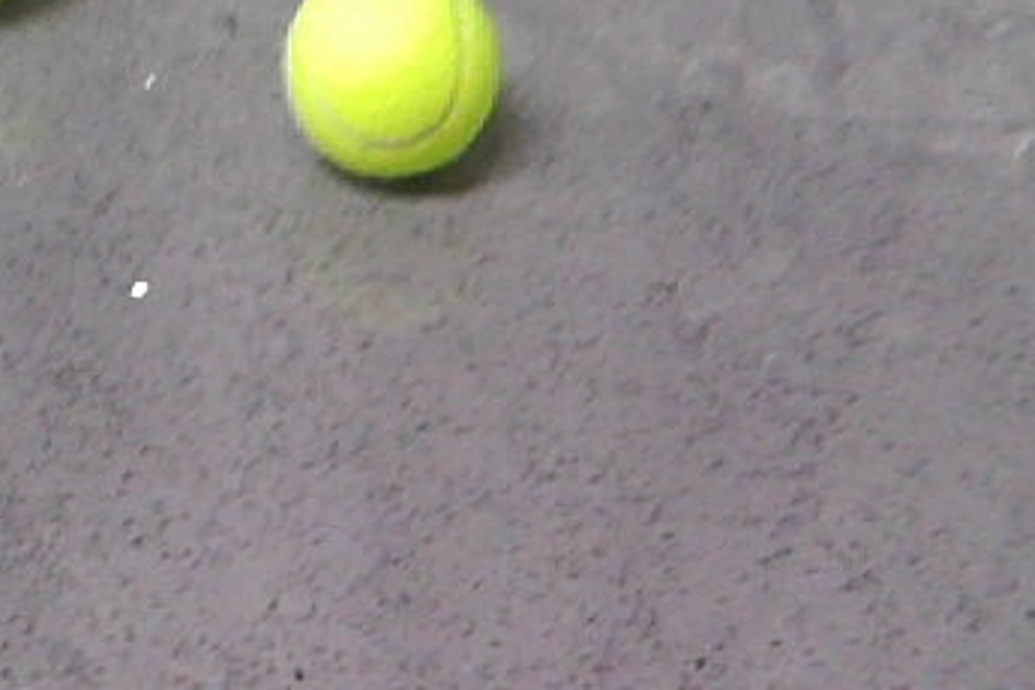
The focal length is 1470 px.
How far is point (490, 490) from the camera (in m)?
0.39
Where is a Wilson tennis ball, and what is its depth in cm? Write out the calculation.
Position in the image: (391, 58)
Endpoints: (286, 67), (499, 67)
Apparent size = 499 − 286 = 213 px
True size ≈ 6.5 cm
Distance from the camera = focal length × true size ÷ apparent size = 1470 × 6.5 ÷ 213 = 44.9 cm
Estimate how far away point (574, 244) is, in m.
0.46
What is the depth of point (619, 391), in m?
0.41
